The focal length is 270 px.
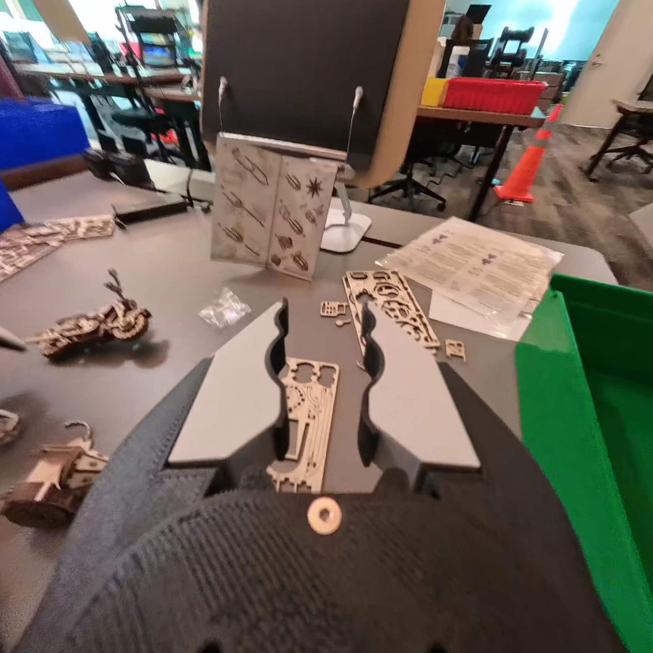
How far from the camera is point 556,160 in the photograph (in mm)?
3682

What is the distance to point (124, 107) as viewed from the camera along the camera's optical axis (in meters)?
2.711

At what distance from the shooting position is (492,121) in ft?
4.184

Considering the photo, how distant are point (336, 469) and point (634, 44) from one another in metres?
7.795

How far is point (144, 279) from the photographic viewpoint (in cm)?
41.7

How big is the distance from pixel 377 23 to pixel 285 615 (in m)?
0.505

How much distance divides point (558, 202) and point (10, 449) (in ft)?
12.035

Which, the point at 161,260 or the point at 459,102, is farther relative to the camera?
the point at 459,102

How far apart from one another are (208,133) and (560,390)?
1.853ft

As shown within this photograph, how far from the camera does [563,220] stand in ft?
7.581

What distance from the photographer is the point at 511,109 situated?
4.212ft

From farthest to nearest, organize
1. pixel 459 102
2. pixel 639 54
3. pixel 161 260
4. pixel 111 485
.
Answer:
1. pixel 639 54
2. pixel 459 102
3. pixel 161 260
4. pixel 111 485

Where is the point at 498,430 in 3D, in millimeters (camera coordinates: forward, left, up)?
(70, -44, -26)

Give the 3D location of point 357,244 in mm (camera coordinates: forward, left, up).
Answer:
(512, -59, 154)

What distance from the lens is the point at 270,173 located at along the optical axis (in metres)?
0.402

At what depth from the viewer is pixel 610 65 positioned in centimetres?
455.0

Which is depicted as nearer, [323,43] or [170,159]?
[323,43]

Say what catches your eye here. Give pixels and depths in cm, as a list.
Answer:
- punched-out wooden sheet (311, 424): 26.4 cm
- open instruction booklet (272, 212): 42.2 cm
- green bin (600, 388): 30.5 cm
- plastic-wrapped leaflet (477, 268): 47.0 cm
